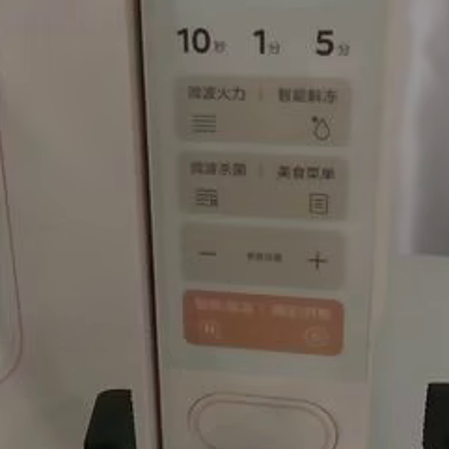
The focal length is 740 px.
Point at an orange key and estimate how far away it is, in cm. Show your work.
Pixel: (263, 325)
Edges: (183, 317), (343, 328)
Apparent size = √((343 - 183)² + (328 - 317)²) = 160 px
Real size ≈ 5.9 cm
Depth = focal length × real size / apparent size = 740 × 5.9 / 160 = 27.3 cm
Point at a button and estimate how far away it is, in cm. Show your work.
Pixel: (256, 429)
Edges: (188, 421), (336, 434)
Apparent size = √((336 - 188)² + (434 - 421)²) = 149 px
Real size ≈ 5.8 cm
Depth = focal length × real size / apparent size = 740 × 5.8 / 149 = 28.8 cm
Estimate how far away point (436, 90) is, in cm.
56.6
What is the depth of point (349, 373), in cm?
26.9
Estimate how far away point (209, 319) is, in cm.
27.0
